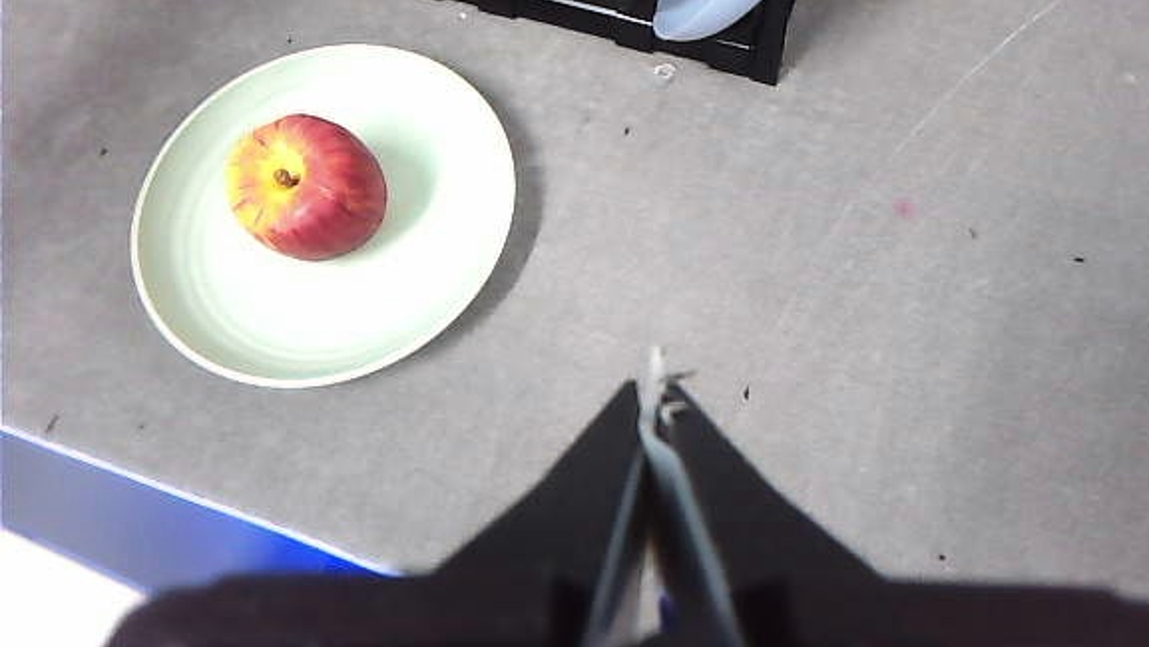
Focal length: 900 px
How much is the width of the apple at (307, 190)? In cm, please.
About 6.8 cm, judging by the image.

